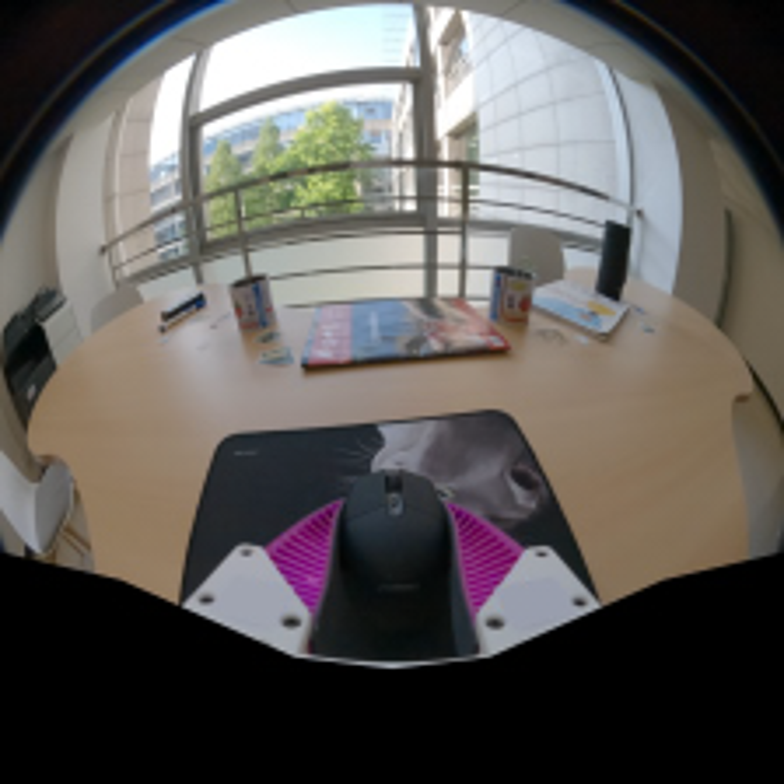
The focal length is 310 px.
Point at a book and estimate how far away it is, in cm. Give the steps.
Position in the image: (376, 330)
Edges: (310, 336), (488, 322)
Apparent size = √((488 - 310)² + (336 - 322)²) = 179 px
Real size ≈ 27.4 cm
Distance from the camera = focal length × real size / apparent size = 310 × 27.4 / 179 = 47.5 cm
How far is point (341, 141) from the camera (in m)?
1.26
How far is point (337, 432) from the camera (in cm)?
28.4
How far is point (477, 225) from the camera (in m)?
1.58
